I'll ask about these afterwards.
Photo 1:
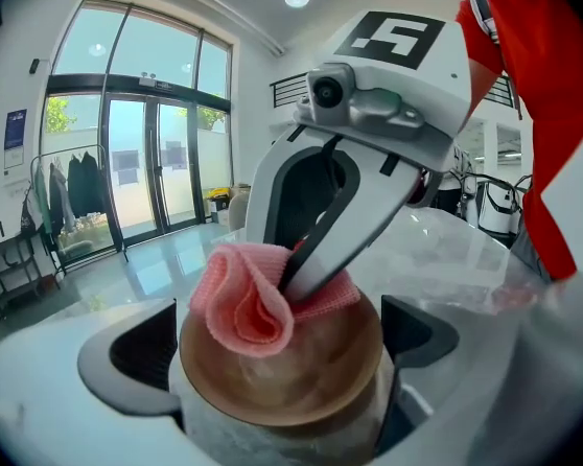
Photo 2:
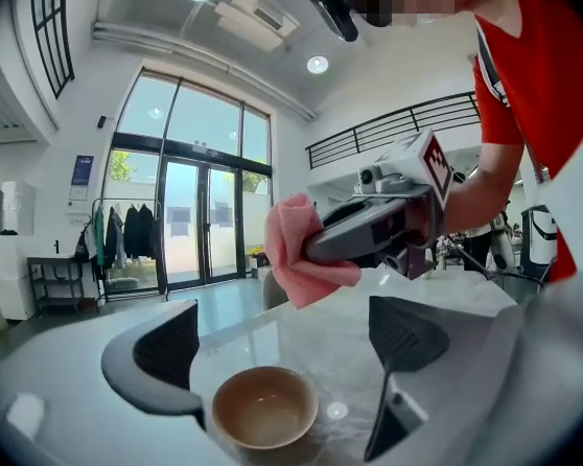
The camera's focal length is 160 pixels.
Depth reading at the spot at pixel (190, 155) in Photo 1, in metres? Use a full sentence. Measured from the camera, the spot at pixel (190, 155) in Photo 1 is 2.50 metres away.
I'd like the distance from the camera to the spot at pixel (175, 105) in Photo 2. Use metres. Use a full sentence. From where the picture was taken, the spot at pixel (175, 105) in Photo 2 is about 2.20 metres away.
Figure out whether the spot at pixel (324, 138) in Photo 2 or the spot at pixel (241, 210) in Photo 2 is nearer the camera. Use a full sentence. Of the spot at pixel (241, 210) in Photo 2 and the spot at pixel (324, 138) in Photo 2, the shallower in depth is the spot at pixel (241, 210) in Photo 2.
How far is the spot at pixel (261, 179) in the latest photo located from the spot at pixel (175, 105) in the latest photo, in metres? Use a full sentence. The actual distance between the spot at pixel (261, 179) in the latest photo and the spot at pixel (175, 105) in the latest photo is close to 2.64 metres.
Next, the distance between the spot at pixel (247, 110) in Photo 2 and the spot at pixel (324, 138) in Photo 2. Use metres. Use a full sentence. Taking depth into account, the spot at pixel (247, 110) in Photo 2 and the spot at pixel (324, 138) in Photo 2 are 2.45 metres apart.
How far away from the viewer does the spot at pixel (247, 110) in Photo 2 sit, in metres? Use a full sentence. The camera sees the spot at pixel (247, 110) in Photo 2 at a depth of 3.51 metres.
